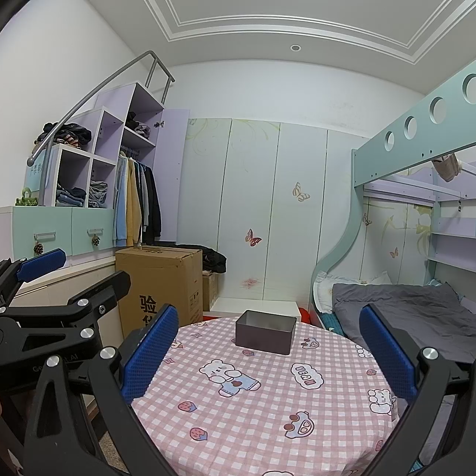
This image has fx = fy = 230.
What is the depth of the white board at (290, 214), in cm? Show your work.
True size ≈ 38.7 cm
Edge pixels: (271, 213), (320, 217)
Size in the image = √((320 − 271)² + (217 − 213)²) = 49 px
Distance = focal length × true size / size in the image = 230 × 38.7 / 49 = 181.7 cm
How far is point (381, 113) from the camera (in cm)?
171.1
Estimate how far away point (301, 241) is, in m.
1.771
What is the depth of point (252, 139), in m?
1.707
